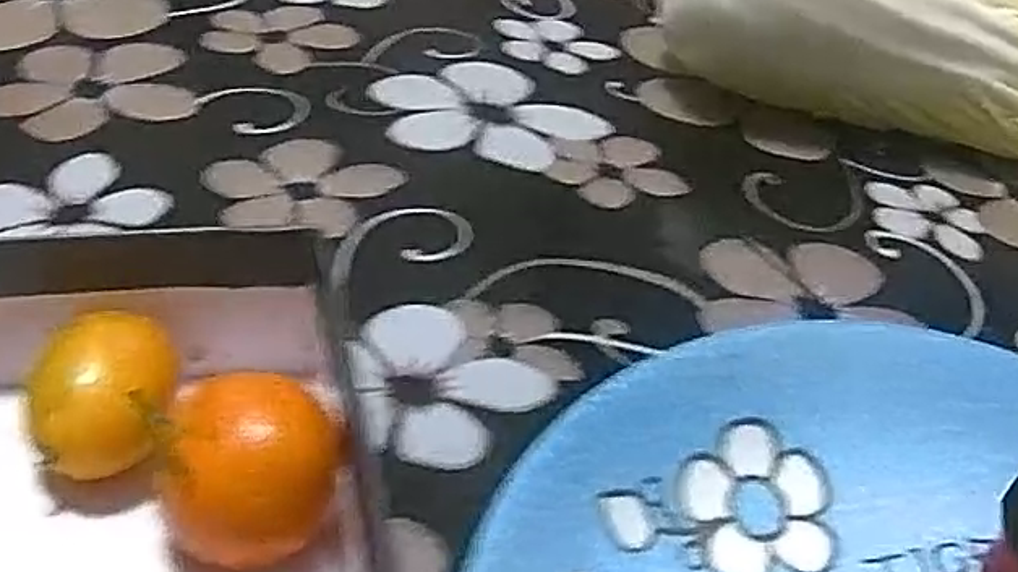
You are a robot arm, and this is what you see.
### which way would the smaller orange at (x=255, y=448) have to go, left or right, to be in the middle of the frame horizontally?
right

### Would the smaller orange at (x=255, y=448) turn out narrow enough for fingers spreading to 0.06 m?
yes

